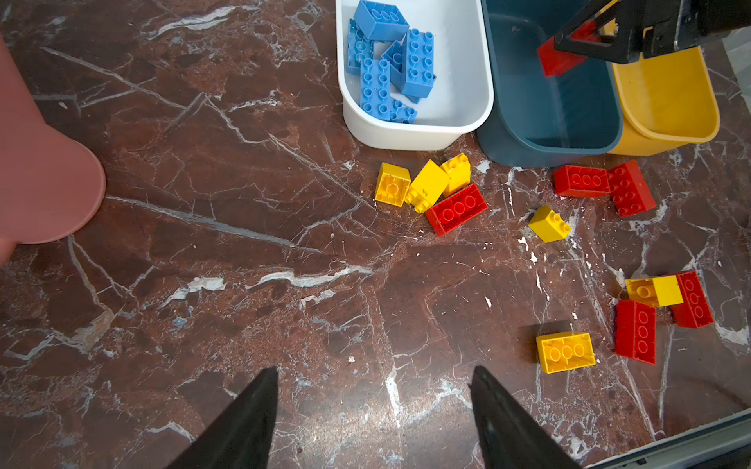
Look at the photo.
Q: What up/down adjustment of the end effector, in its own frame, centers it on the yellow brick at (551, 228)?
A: 4.7 centimeters down
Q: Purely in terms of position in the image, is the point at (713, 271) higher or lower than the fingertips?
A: Higher
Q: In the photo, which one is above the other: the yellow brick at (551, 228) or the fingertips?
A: The yellow brick at (551, 228)
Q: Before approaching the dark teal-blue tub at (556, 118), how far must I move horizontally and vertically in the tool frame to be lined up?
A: 26.0 centimeters right, 5.6 centimeters up
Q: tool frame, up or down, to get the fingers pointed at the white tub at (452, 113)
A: Up
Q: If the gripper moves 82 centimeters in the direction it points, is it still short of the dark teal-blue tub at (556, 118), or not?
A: Nope
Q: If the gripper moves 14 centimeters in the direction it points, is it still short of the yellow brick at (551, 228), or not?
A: Yep
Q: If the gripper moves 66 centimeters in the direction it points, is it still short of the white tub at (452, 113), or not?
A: Nope
